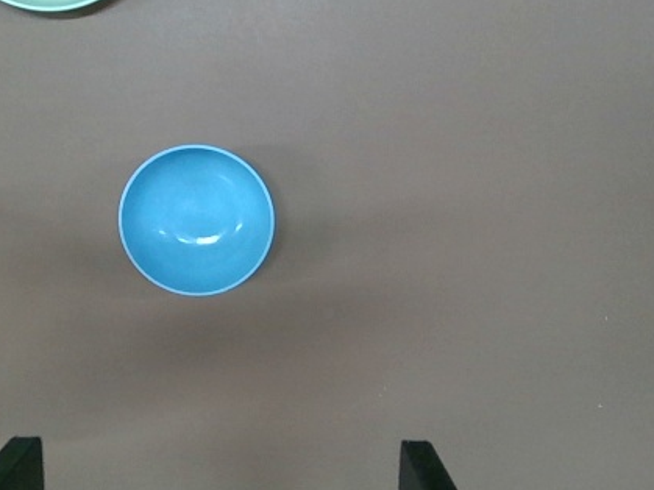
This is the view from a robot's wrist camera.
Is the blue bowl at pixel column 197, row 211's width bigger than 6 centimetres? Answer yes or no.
Yes.
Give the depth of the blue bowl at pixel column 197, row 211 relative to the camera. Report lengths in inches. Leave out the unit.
22
